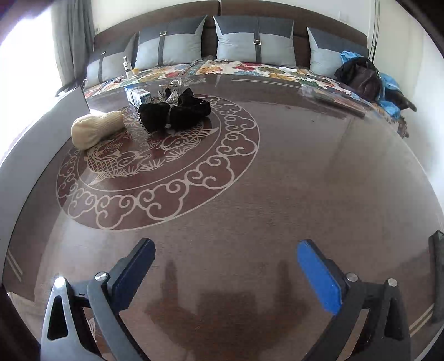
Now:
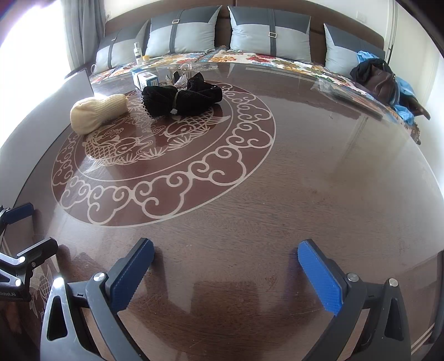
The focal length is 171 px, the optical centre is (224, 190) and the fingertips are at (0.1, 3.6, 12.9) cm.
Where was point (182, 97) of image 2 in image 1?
[175, 112]
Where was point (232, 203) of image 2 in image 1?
[224, 203]
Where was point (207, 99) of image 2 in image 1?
[197, 113]
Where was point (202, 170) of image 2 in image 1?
[196, 177]
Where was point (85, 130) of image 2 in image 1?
[86, 145]
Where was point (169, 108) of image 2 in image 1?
[164, 124]
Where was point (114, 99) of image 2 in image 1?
[111, 116]
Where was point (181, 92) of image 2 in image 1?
[174, 108]
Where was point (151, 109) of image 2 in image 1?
[148, 125]
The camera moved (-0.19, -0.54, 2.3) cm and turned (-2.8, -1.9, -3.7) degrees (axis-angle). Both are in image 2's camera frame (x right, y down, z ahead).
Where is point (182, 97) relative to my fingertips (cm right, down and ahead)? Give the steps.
Match in image 1: (175, 112)
Lens distortion: too large to triangulate
Depth: about 18.7 cm
Right of the camera: about -5.3 cm
Down from the camera: about -11.7 cm
Offset = (right, down, depth) - fingertips = (-5.3, -11.7, 18.7) - (0.1, 3.6, 12.9) = (-5.4, -15.3, 5.8) cm
Between the fingers? no
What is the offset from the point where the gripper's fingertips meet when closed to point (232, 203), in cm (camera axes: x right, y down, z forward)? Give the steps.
Match in image 1: (224, 203)
Lens distortion: small
Corrected for the turn = (224, 203) rotated by (2.8, 1.9, 3.7) degrees = (229, 195)
Disparity in y = 195 - 203 = -8 px, too small to triangulate
Depth: about 13.5 cm
Right of the camera = (x - centre x) * depth / focal length = (232 - 224) * 13.5 / 171 = 0.6 cm
Down from the camera = (y - centre y) * depth / focal length = (203 - 190) * 13.5 / 171 = 1.0 cm
Offset = (right, down, depth) - fingertips = (0.6, 1.0, 13.5) - (0.1, 3.6, 12.9) = (0.5, -2.6, 0.6) cm
Between the fingers? no
